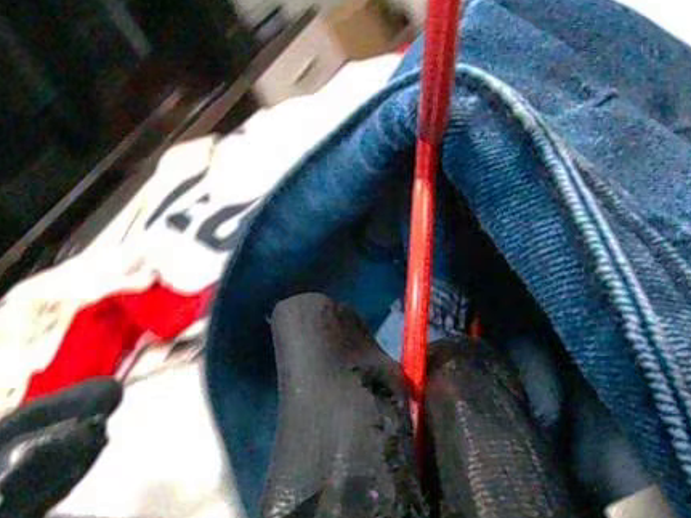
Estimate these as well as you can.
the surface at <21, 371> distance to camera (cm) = 69.7
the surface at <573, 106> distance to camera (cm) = 12.3
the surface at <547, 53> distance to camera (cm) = 13.8
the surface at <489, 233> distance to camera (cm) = 9.2
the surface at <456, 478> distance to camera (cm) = 6.3
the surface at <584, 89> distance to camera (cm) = 13.1
